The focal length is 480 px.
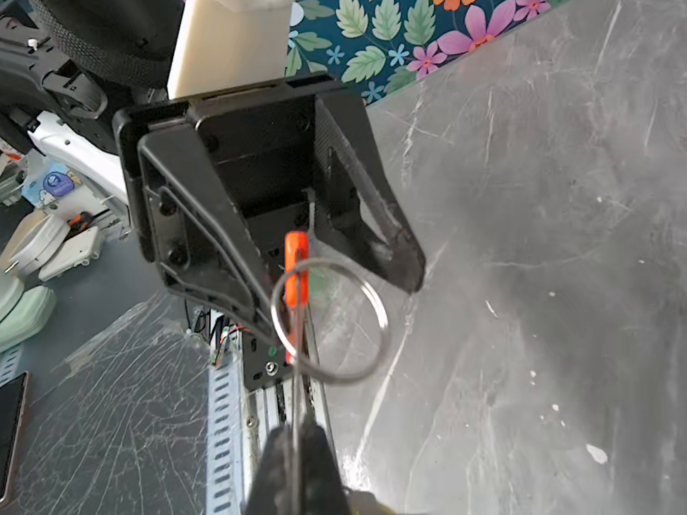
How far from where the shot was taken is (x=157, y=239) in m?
0.17

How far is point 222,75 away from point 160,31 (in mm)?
62

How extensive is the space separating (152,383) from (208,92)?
45.5 centimetres

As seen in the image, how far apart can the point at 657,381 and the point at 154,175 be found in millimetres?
377

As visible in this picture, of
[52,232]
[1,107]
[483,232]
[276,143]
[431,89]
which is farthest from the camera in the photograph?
[52,232]

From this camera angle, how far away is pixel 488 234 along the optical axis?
500 millimetres

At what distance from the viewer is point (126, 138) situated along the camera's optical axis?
0.532 ft

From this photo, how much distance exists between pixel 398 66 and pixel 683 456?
0.58 m

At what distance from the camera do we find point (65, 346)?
26.07 inches

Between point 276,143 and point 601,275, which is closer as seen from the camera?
point 276,143

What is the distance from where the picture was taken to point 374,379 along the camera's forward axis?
46.6 cm

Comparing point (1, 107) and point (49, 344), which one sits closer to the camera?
point (1, 107)

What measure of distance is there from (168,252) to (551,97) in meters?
0.53

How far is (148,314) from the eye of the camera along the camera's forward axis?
0.63 m

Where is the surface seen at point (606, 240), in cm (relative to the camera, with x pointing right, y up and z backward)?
(22.9, 1.8, -45.0)

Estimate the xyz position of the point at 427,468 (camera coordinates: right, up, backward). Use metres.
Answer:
(0.063, -0.149, -0.410)

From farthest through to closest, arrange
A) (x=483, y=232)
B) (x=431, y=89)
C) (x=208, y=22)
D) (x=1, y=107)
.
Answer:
1. (x=431, y=89)
2. (x=483, y=232)
3. (x=1, y=107)
4. (x=208, y=22)

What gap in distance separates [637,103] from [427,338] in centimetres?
32.0

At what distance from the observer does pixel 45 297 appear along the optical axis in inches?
27.76

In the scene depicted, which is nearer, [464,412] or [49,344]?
[464,412]

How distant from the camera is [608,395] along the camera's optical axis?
0.39m

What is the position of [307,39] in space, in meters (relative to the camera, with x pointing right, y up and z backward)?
(-0.052, 0.312, -0.686)

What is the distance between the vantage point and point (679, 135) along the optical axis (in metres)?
0.47
